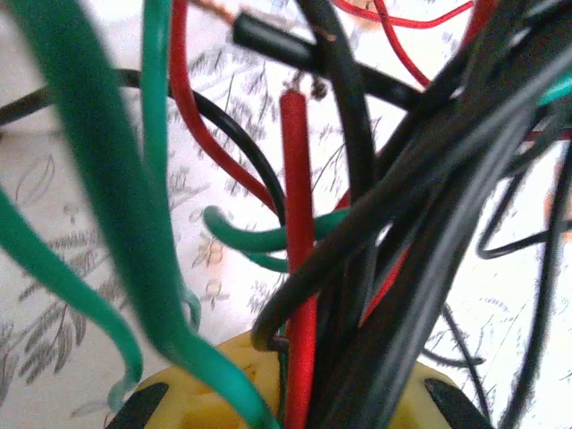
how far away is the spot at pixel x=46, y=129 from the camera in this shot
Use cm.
12.9 centimeters
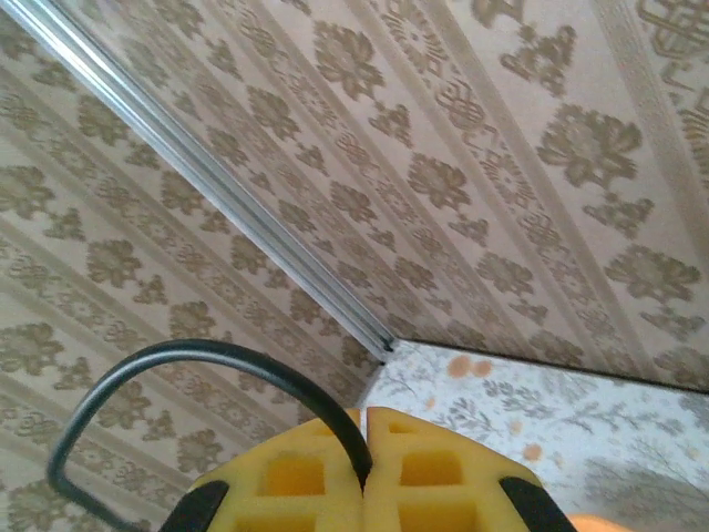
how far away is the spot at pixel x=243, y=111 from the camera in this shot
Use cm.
49.4 centimeters
